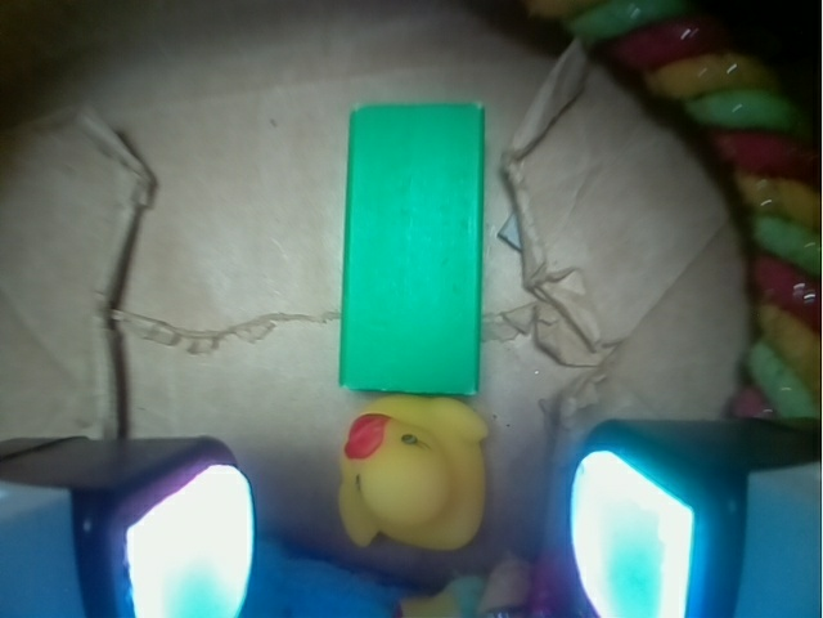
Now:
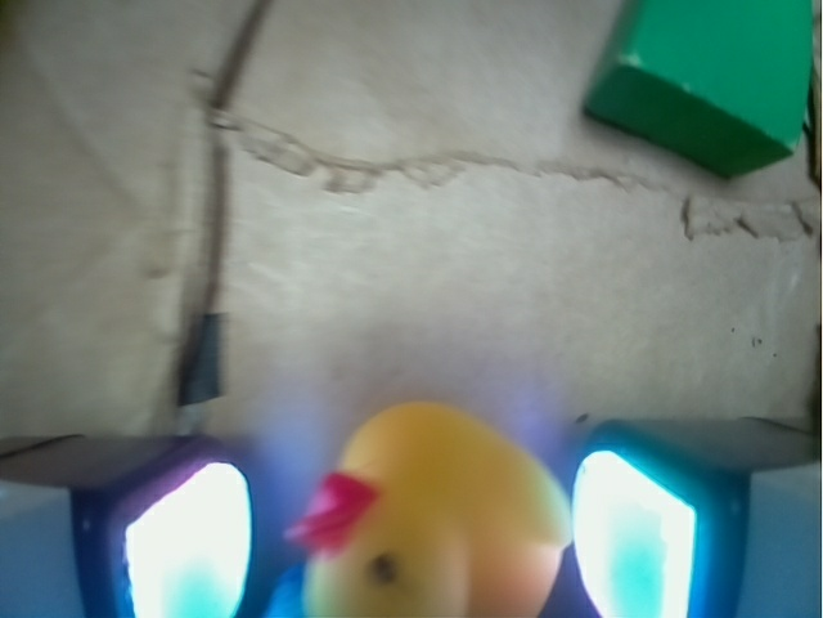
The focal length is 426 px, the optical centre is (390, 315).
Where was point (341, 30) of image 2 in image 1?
[187, 241]
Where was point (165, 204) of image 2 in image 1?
[90, 377]
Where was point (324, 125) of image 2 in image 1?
[183, 309]
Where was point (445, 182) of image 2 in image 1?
[264, 336]
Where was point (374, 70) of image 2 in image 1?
[211, 266]
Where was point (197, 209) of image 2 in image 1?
[109, 378]
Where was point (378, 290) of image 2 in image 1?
[229, 416]
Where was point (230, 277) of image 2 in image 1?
[136, 419]
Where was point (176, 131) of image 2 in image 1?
[91, 327]
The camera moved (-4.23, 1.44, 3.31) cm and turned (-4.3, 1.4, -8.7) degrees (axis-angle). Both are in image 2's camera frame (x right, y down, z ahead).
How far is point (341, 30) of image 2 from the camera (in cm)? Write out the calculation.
In image 1: (187, 241)
Lens distortion: too large to triangulate
Estimated depth ~ 7.1 cm
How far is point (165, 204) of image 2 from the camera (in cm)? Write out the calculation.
In image 1: (90, 377)
Lens distortion: too large to triangulate
Estimated depth ~ 6.9 cm
